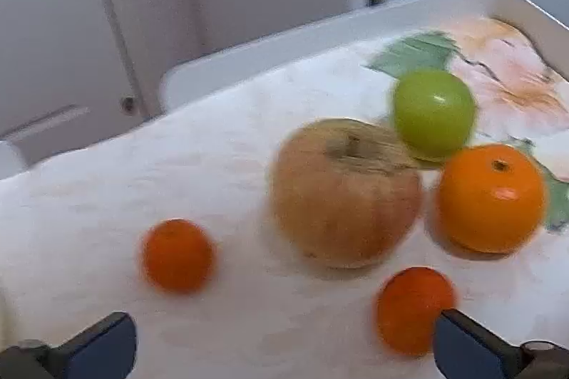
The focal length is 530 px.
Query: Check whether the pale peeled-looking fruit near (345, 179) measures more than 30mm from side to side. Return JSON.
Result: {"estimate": true}
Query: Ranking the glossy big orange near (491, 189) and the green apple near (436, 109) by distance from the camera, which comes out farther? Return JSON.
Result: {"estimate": "green apple"}
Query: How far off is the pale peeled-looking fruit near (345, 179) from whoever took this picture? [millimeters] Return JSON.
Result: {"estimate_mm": 221}
